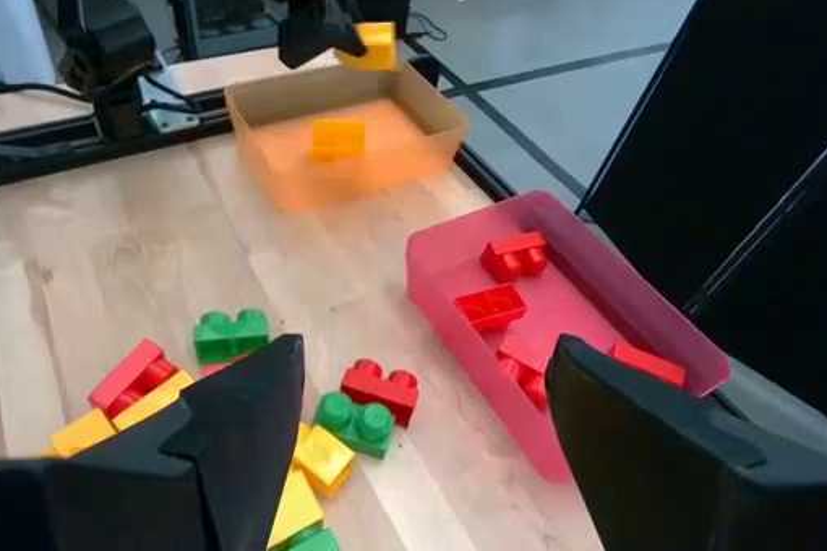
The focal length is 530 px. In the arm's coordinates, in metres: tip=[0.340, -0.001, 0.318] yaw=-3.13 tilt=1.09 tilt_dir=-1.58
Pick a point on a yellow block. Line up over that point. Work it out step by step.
Yellow block: at (325, 454)
Where the gripper would land: below the image
Offset right in the image ≈ -0.044 m
Offset up in the image ≈ 0.096 m
Image right, in the arm's axes = (cos(yaw), sin(yaw)) = (cos(-3.13), sin(-3.13)) = (-1.000, -0.012)
Image up, in the arm's axes = (-sin(yaw), cos(yaw)) = (0.012, -1.000)
Move = offset right · image right + offset up · image up = -0.044 · (-1.000, -0.012) + 0.096 · (0.012, -1.000) = (0.045, -0.095) m
Goal = tip + move = (0.340, -0.001) + (0.045, -0.095) = (0.385, -0.096) m
Distance to move = √(0.045² + (-0.095)²) = 0.105 m
Lined up before the move (within 0.02 m)? 0.105 ≥ 0.02, so no
